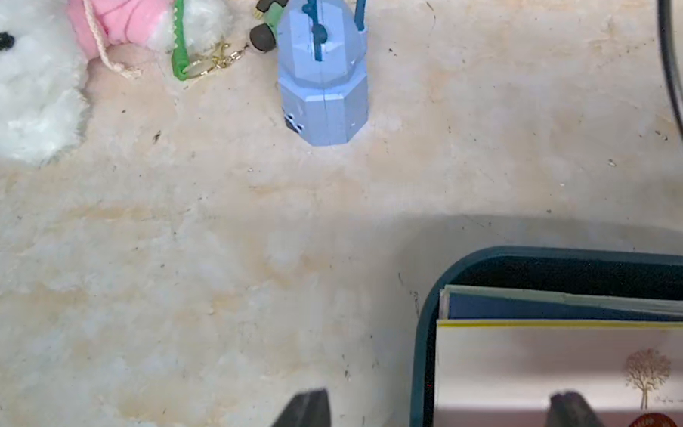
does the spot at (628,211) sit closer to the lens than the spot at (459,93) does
Yes.
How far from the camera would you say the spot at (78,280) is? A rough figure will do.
Around 356 mm.
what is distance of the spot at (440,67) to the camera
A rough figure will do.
Around 403 mm.
